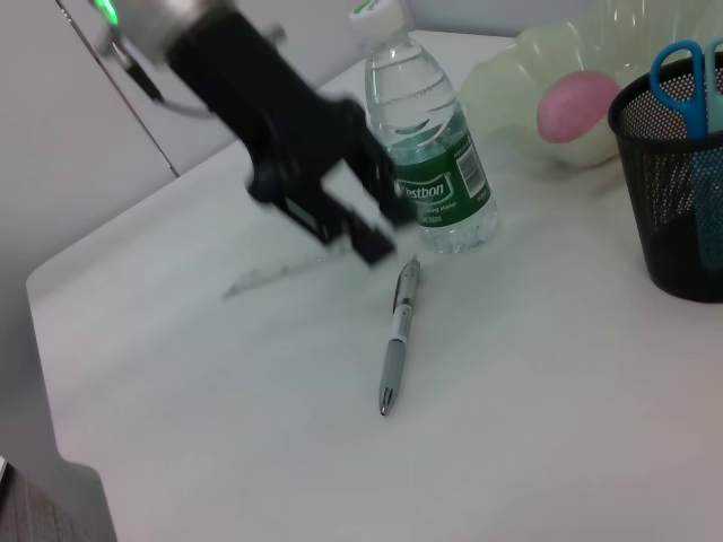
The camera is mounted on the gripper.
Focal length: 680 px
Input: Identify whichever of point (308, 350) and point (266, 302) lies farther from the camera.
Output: Point (266, 302)
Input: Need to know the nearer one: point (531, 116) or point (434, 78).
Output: Point (434, 78)
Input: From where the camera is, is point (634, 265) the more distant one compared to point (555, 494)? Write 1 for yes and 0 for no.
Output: 1
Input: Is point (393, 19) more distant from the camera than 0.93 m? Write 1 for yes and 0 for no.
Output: 0
